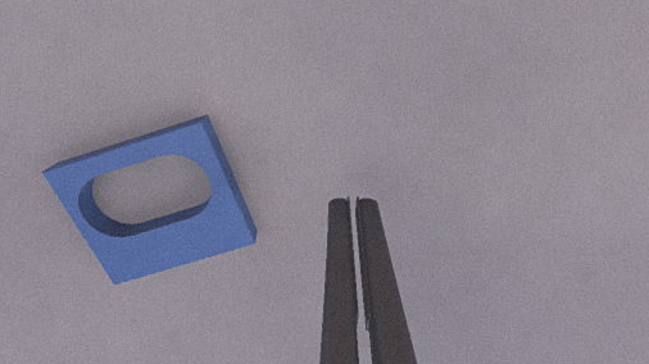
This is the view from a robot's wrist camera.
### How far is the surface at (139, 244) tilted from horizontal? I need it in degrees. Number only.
0

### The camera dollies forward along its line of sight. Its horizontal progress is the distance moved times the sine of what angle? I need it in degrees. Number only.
24

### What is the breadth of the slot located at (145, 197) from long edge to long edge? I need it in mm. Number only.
29

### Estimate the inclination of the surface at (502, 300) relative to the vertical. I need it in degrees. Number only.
90

